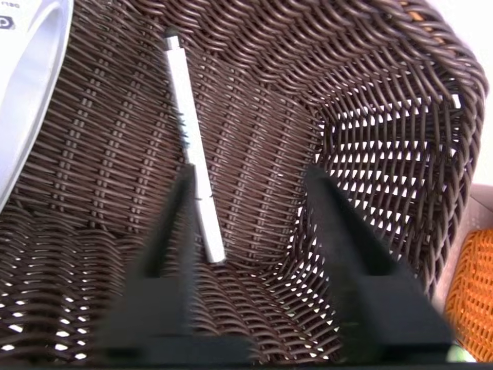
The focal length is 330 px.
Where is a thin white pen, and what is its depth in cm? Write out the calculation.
Pixel: (194, 149)
Edges: (171, 36), (216, 263)
Span in pixels = √((216 − 171)² + (263 − 36)²) = 231 px
Real span ≈ 14.2 cm
Distance from the camera = focal length × real span ÷ span in pixels = 330 × 14.2 ÷ 231 = 20.3 cm
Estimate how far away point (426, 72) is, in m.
0.190
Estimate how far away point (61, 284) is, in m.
0.134
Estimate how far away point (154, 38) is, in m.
0.201
